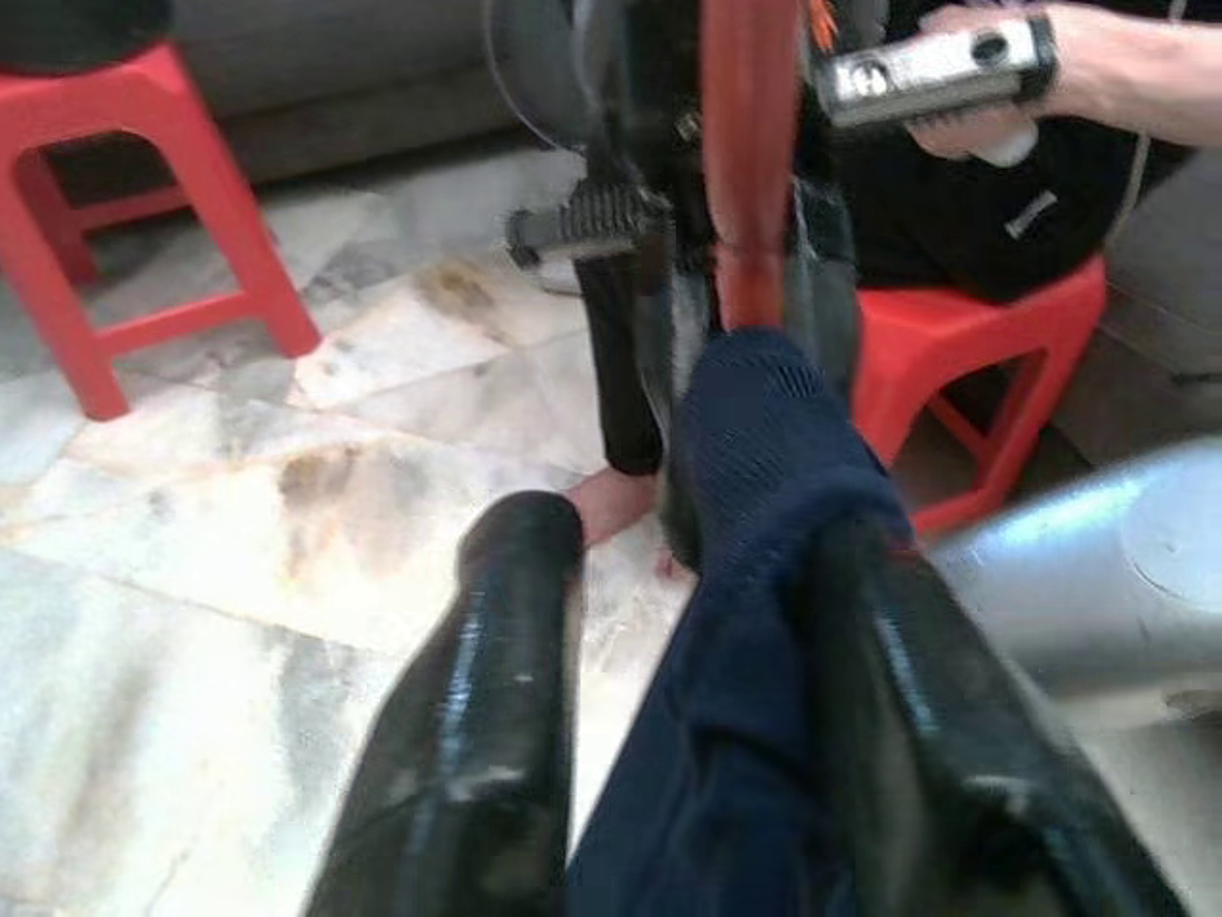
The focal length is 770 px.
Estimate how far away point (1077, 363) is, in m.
0.746
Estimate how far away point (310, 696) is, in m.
0.822
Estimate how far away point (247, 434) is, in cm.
101.0
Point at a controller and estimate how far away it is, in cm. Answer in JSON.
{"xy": [955, 65], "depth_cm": 13.7}
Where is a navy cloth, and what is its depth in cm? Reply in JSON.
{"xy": [764, 497], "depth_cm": 8.6}
